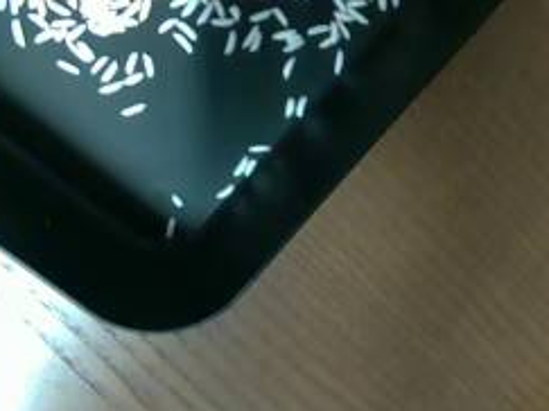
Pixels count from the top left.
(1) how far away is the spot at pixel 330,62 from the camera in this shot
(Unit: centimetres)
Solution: approx. 20.6 centimetres
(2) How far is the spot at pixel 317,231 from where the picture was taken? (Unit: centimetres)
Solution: approx. 22.4 centimetres
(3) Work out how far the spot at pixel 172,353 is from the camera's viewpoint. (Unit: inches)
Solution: approx. 9.0 inches
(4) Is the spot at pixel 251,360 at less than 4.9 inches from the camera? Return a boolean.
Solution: false
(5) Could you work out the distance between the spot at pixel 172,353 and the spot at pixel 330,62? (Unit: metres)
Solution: approx. 0.101 metres
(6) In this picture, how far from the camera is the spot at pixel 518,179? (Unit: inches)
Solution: approx. 8.9 inches
